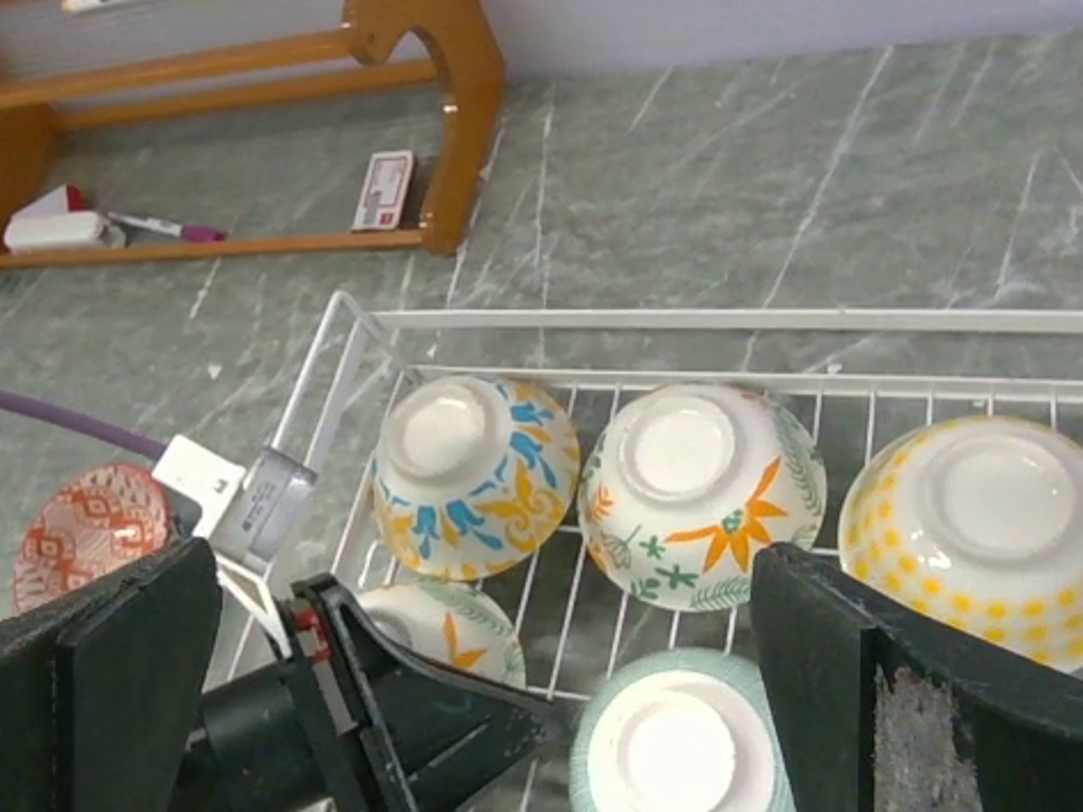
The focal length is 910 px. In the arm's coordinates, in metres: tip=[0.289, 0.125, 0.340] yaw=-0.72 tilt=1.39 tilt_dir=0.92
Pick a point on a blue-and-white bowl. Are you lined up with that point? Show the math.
Blue-and-white bowl: at (680, 792)
Spot straight below the gripper: (719, 767)
Gap right in the picture ≈ -0.015 m
Gap up in the picture ≈ -0.008 m
Picture right, in the arm's axes = (cos(yaw), sin(yaw)) = (cos(-0.72), sin(-0.72)) = (0.752, -0.659)
Picture up, in the arm's axes = (-sin(yaw), cos(yaw)) = (0.659, 0.752)
Move = gap right × picture right + gap up × picture up = -0.015 × (0.752, -0.659) + (-0.008) × (0.659, 0.752) = (-0.017, 0.004) m
New position = tip + move = (0.289, 0.125) + (-0.017, 0.004) = (0.272, 0.129) m
Length of the move = √((-0.017)² + 0.004²) = 0.017 m
Lined up (within 0.02 m)? 0.017 < 0.02, so yes
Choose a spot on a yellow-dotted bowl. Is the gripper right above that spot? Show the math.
Yellow-dotted bowl: at (983, 521)
Spot straight below the gripper: (719, 767)
Gap right in the picture ≈ 0.111 m
Gap up in the picture ≈ 0.086 m
Picture right, in the arm's axes = (cos(yaw), sin(yaw)) = (cos(-0.72), sin(-0.72)) = (0.752, -0.659)
Picture up, in the arm's axes = (-sin(yaw), cos(yaw)) = (0.659, 0.752)
Move = gap right × picture right + gap up × picture up = 0.111 × (0.752, -0.659) + 0.086 × (0.659, 0.752) = (0.140, -0.008) m
New position = tip + move = (0.289, 0.125) + (0.140, -0.008) = (0.429, 0.117) m
Length of the move = √(0.140² + (-0.008)²) = 0.140 m
Lined up (within 0.02 m)? 0.140 ≥ 0.02, so no
